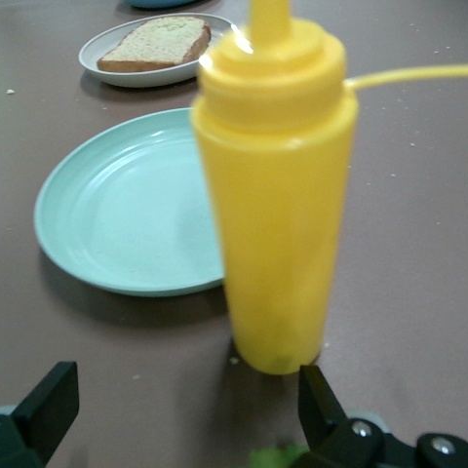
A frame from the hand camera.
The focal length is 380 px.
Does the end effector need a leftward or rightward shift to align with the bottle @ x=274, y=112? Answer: I'd say right.
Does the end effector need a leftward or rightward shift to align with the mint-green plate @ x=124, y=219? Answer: I'd say left.
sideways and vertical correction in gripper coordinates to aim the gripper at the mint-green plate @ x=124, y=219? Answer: It's 5.5 centimetres left and 5.8 centimetres up in the gripper's frame.
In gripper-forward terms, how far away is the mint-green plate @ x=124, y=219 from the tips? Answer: 11.8 centimetres ahead.
